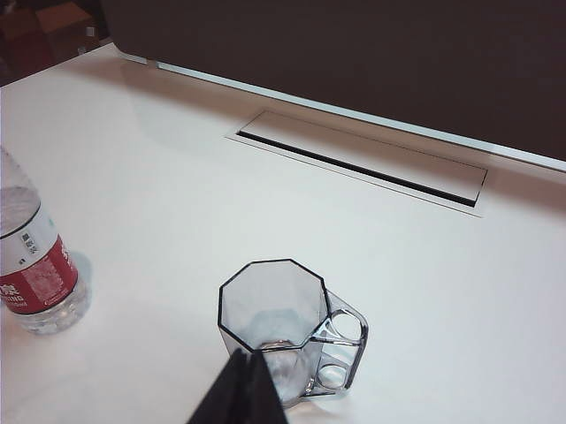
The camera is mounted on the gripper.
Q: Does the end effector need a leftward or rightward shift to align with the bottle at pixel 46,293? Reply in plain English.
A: Left!
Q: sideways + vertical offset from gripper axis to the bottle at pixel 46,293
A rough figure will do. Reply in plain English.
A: Move 0.20m left and 0.16m down.
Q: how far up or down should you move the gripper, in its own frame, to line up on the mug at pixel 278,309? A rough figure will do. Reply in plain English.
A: It's 0.17m down.
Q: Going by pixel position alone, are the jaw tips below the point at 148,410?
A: No.
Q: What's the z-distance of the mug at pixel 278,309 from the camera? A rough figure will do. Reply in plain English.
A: Depth: 0.34m.
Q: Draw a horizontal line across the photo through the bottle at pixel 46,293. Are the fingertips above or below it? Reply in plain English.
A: The fingertips appear below the bottle at pixel 46,293 in the photo.
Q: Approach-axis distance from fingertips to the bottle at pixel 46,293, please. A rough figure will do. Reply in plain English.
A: 0.19m from the fingertips.
